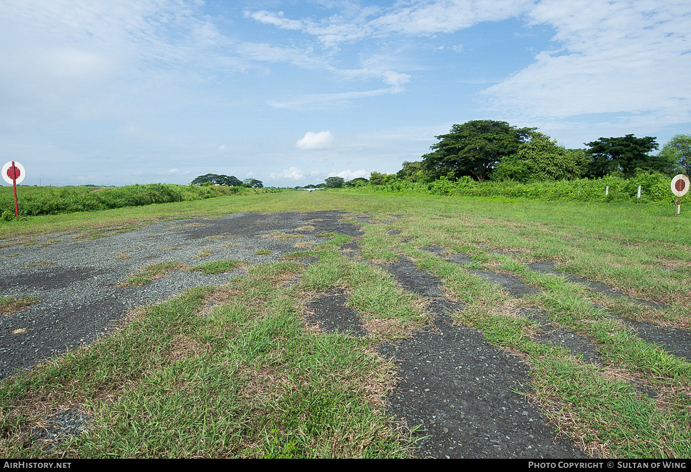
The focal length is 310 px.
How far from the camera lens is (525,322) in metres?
3.49

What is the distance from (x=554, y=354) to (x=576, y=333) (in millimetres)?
694

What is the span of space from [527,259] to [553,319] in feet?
9.65

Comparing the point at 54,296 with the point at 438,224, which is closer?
the point at 54,296

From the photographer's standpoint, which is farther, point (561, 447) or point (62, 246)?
point (62, 246)

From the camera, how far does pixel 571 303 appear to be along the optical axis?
3.93 metres

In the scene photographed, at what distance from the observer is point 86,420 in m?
2.12

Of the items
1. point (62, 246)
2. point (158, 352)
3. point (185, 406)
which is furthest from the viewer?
point (62, 246)

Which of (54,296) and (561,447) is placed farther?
(54,296)

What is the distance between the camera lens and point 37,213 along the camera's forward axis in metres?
15.4

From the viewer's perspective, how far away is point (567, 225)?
407 inches

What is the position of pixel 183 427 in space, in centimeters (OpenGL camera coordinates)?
(-105, -124, -202)

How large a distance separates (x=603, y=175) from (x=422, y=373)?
4631 centimetres

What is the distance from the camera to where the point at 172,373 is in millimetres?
2570

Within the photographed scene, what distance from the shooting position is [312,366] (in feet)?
8.79

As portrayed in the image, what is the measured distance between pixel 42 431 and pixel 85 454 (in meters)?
0.46

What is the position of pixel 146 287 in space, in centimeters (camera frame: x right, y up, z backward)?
(-298, -77, -469)

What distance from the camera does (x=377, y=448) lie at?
1.89 metres

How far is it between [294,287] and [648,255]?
7.08 m

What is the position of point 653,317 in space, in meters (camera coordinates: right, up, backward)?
(3.59, -0.95, -3.65)

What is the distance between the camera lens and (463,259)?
6273 mm

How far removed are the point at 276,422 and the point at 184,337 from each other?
1.61m

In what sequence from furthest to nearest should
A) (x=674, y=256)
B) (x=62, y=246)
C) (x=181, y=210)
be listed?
(x=181, y=210) → (x=62, y=246) → (x=674, y=256)
